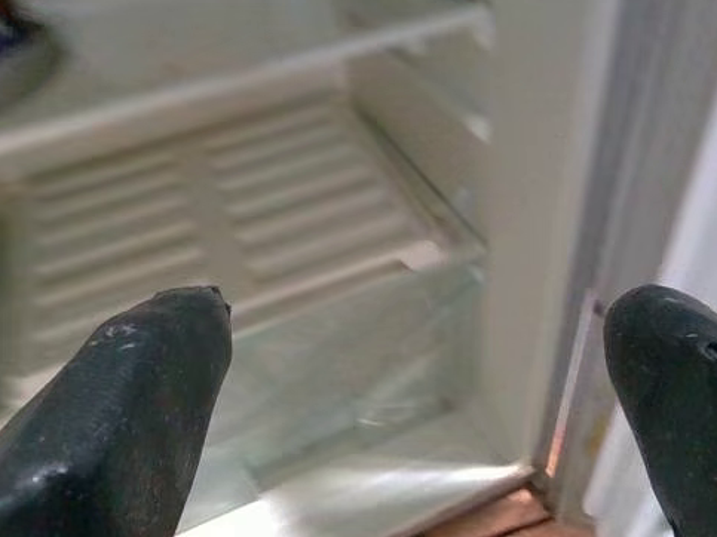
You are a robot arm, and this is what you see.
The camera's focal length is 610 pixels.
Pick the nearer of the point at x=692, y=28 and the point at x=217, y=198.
point at x=692, y=28
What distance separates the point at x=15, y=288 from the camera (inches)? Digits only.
18.3
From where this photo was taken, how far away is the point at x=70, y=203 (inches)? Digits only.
20.8
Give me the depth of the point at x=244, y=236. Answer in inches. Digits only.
18.8
